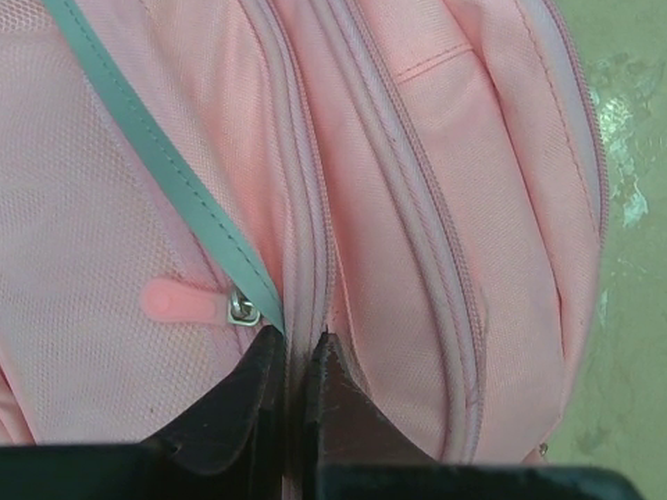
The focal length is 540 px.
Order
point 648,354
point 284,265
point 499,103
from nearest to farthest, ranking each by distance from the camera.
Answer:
point 284,265 → point 499,103 → point 648,354

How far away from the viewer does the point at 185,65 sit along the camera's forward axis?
0.15 m

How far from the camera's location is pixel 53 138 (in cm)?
16.3

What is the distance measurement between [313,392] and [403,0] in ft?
0.39

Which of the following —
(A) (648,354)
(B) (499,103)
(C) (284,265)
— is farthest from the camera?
(A) (648,354)

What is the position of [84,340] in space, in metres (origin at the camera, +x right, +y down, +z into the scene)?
(-0.076, 0.028, 0.164)

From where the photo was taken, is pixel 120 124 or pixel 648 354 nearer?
pixel 120 124

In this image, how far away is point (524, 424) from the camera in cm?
17.2

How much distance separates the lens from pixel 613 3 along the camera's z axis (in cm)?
35.8

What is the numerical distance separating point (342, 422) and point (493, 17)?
128mm

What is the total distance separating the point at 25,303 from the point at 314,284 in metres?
0.10

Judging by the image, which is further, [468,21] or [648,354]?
[648,354]

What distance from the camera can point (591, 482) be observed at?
33 mm

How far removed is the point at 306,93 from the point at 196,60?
0.107 ft

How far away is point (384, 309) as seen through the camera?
153mm

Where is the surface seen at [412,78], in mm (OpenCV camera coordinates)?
(23, -50, 157)

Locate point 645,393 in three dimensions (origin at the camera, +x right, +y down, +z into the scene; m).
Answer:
(0.214, 0.098, 0.368)

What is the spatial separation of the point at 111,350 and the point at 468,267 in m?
0.11

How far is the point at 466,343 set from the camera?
150 millimetres

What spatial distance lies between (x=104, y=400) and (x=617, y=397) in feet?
1.11

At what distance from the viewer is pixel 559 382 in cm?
17.4

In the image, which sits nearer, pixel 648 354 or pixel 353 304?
pixel 353 304

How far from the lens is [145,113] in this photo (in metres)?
0.15
